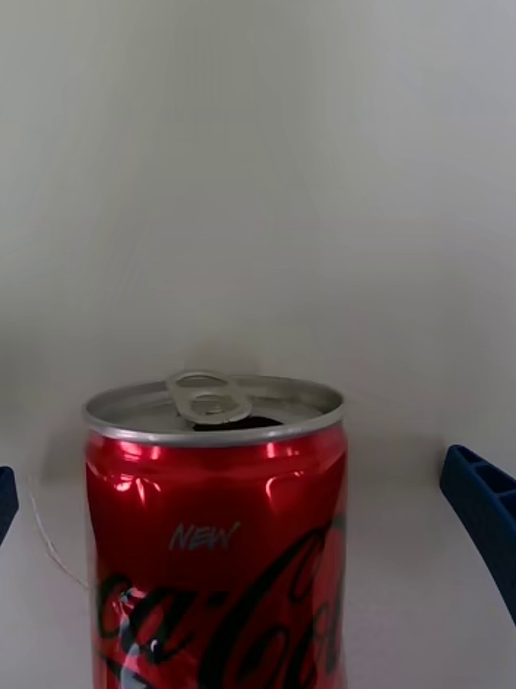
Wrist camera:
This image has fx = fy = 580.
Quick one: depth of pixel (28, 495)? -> roughly 14.8cm
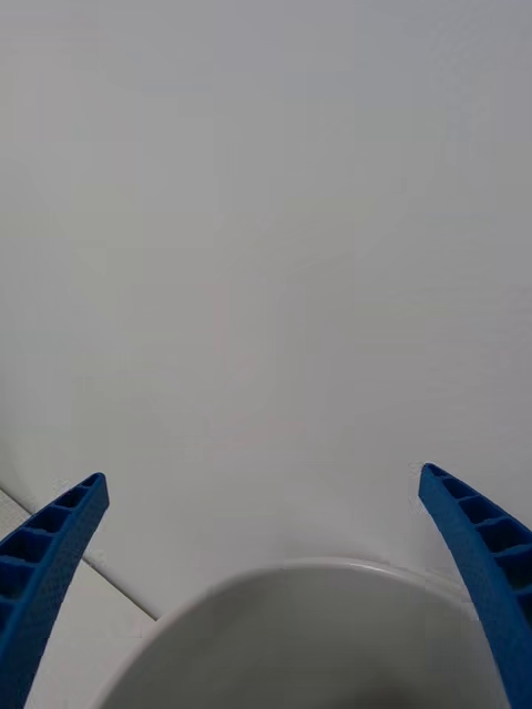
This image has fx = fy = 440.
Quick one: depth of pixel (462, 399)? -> roughly 17.0cm
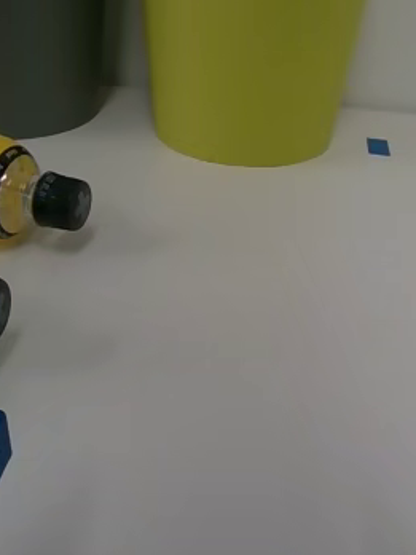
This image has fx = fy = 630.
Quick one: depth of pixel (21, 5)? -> roughly 45.2cm
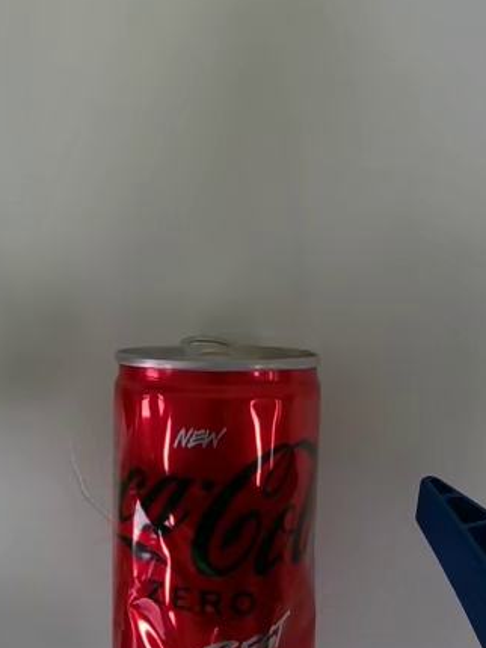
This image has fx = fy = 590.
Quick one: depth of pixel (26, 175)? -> roughly 18.4cm
